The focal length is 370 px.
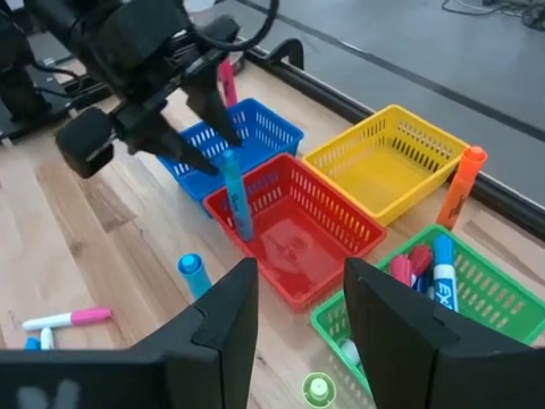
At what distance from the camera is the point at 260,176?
408 millimetres

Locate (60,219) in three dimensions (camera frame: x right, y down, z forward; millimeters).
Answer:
(-266, 19, 454)

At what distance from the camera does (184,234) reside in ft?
1.40

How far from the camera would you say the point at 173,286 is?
381mm

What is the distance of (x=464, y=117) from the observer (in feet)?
6.06

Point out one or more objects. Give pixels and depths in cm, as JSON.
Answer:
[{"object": "blue bin", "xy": [254, 128], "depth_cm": 51.1}]

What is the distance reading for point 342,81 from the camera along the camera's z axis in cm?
214.1

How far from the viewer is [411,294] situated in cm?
7.9

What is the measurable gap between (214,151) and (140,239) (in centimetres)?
15.2

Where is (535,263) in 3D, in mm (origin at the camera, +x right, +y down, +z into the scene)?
(262, 58, 368)

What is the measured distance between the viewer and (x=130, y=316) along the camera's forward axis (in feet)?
1.19

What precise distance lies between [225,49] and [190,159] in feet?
0.32

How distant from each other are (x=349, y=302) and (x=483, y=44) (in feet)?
8.96

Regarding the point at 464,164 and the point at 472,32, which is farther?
the point at 472,32

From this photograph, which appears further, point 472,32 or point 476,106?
point 472,32

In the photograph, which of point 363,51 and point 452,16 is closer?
point 363,51

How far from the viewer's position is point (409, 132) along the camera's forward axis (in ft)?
1.49

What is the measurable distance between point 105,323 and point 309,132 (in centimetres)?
35.4
